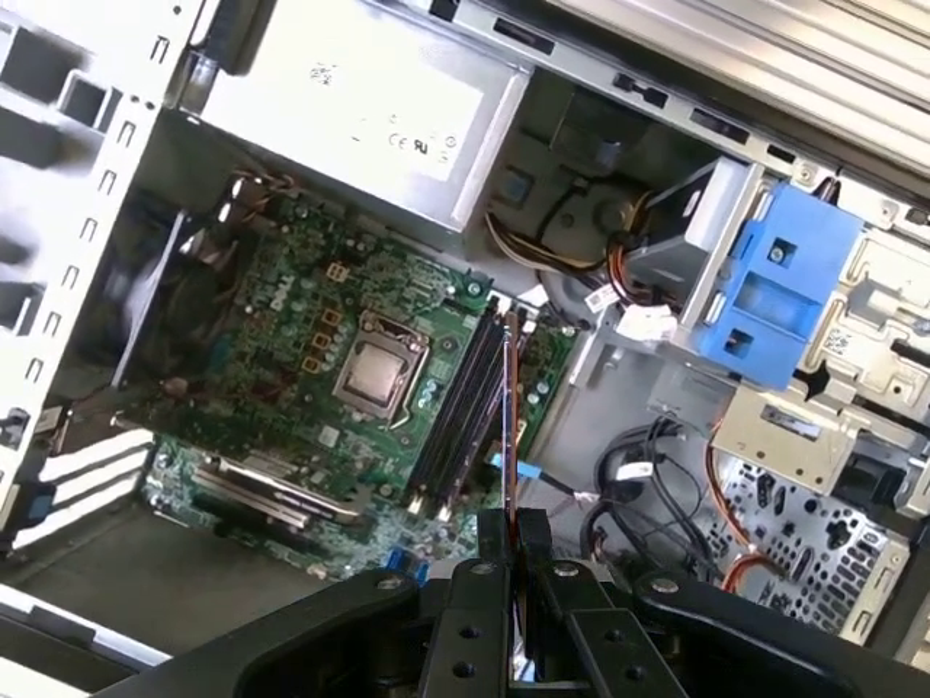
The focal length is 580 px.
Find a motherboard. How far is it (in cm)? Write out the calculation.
Pixel: (330, 436)
Edge pixels: (268, 552), (406, 244)
Apparent size = √((406 − 268)² + (552 − 244)²) = 338 px
Physical size ≈ 24.4 cm
Distance from the camera = focal length × physical size ÷ apparent size = 580 × 24.4 ÷ 338 = 41.9 cm
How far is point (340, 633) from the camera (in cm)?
9.6
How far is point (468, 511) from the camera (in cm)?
41.1
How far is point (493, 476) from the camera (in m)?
0.408
